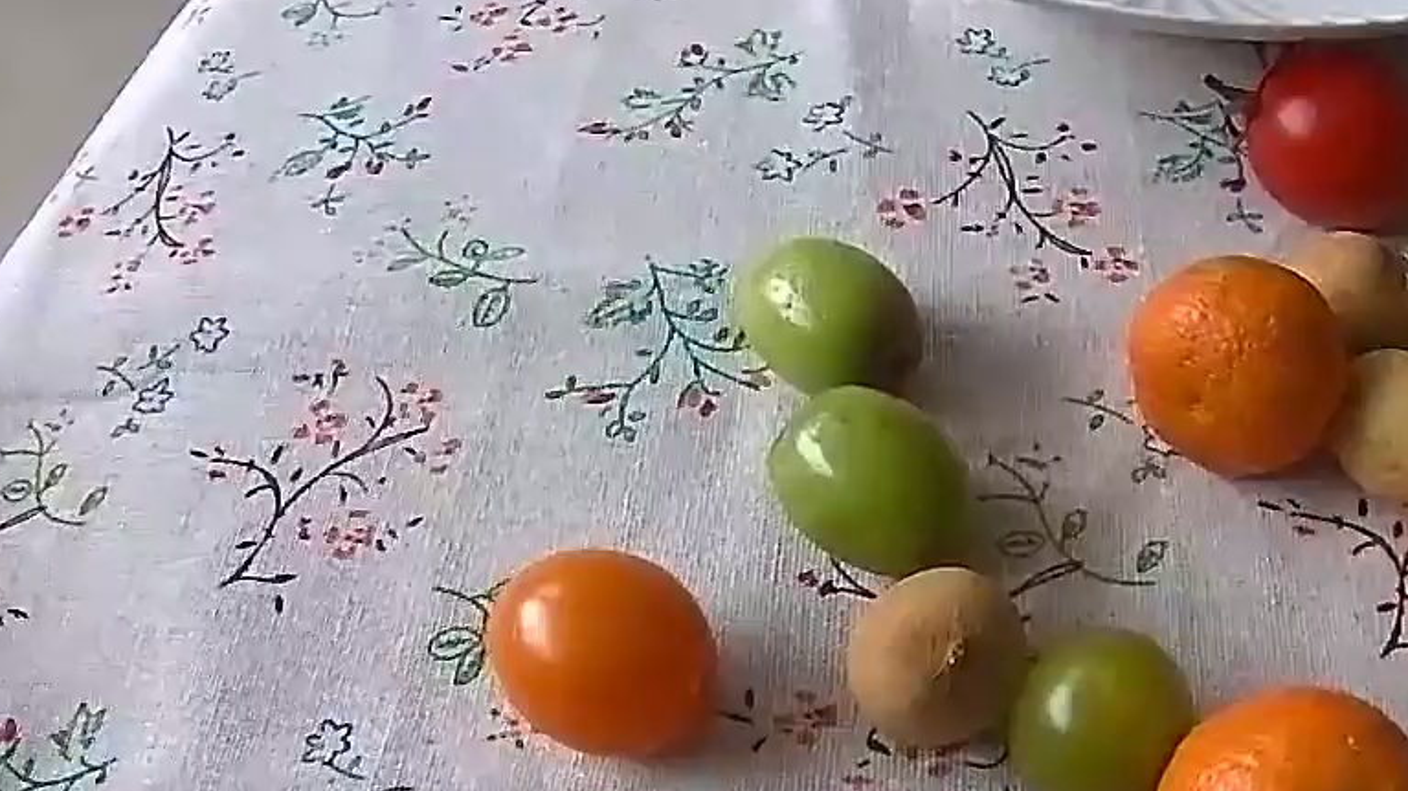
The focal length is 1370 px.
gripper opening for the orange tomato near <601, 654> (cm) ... 3.4
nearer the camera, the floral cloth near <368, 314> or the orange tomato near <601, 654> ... orange tomato
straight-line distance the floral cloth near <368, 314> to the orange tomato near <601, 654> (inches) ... 4.4
